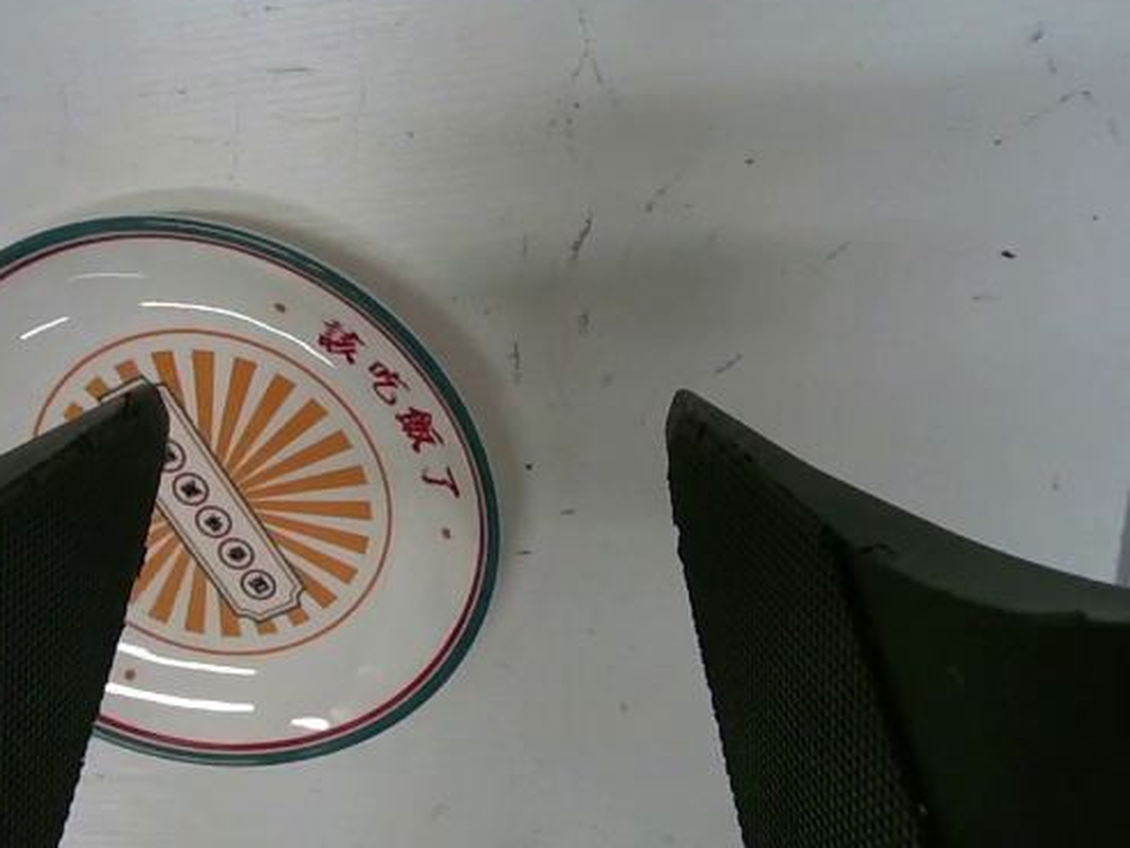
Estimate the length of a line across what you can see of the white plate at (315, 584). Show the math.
Actual size ≈ 20.5 cm
Opposite edges: (7, 251), (412, 709)
Apparent size = √((412 − 7)² + (709 − 251)²) = 611 px
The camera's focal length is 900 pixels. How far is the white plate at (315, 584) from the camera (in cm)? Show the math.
Depth = focal length × actual size ÷ apparent size = 900 × 20.5 ÷ 611 = 30.2 cm
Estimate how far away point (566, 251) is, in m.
0.267
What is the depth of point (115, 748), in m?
0.349
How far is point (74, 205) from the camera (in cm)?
27.6
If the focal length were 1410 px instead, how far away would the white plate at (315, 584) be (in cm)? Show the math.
Depth = focal length × actual size ÷ apparent size = 1410 × 20.5 ÷ 611 = 47.3 cm
